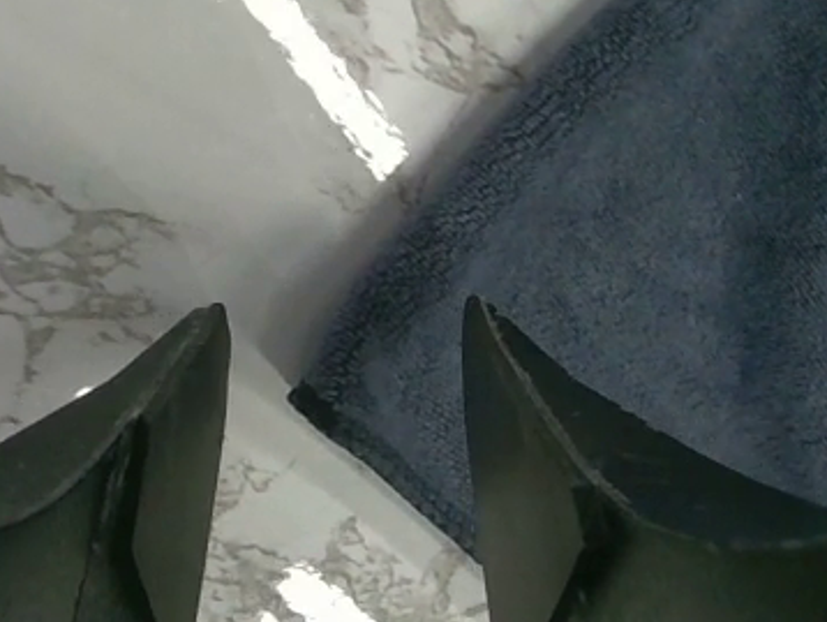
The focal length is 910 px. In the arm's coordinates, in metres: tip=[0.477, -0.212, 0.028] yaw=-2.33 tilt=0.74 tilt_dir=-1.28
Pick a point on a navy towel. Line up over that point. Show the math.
Navy towel: pixel (777, 206)
Spot straight below the gripper: (306, 289)
Offset right in the image: about 0.109 m
Offset up in the image: about 0.004 m
Image right, in the arm's axes = (cos(yaw), sin(yaw)) = (cos(-2.33), sin(-2.33)) = (-0.688, -0.725)
Image up, in the arm's axes = (-sin(yaw), cos(yaw)) = (0.725, -0.688)
Move = offset right * image right + offset up * image up = 0.109 * (-0.688, -0.725) + 0.004 * (0.725, -0.688) = (-0.072, -0.082) m
Target = tip + move = (0.477, -0.212) + (-0.072, -0.082) = (0.405, -0.294) m
Distance to move = sqrt((-0.072)^2 + (-0.082)^2) = 0.109 m
Lined up before the move (within 0.02 m)? 0.109 >= 0.02, so no
